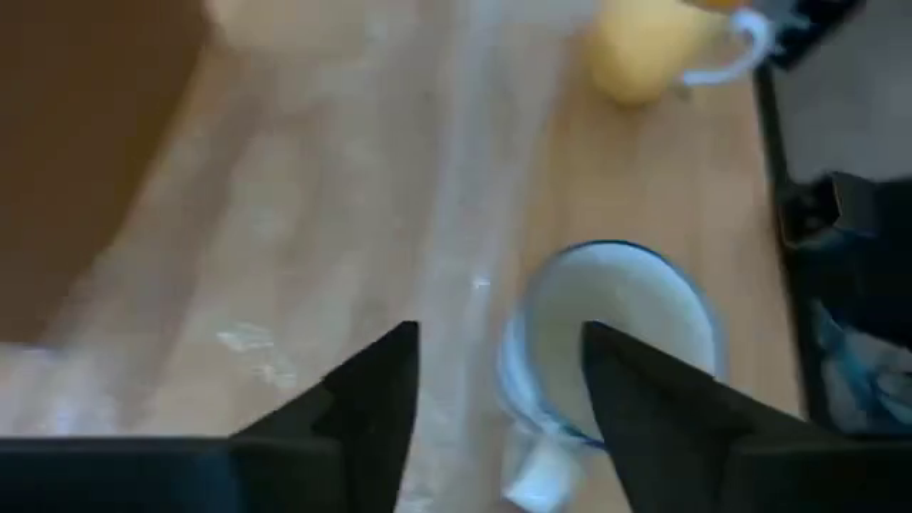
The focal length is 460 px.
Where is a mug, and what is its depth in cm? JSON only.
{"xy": [650, 36], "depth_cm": 31.1}
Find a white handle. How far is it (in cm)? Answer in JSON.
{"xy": [748, 22], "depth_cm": 31.2}
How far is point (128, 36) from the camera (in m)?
0.250
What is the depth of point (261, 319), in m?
0.264
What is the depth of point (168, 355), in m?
0.251
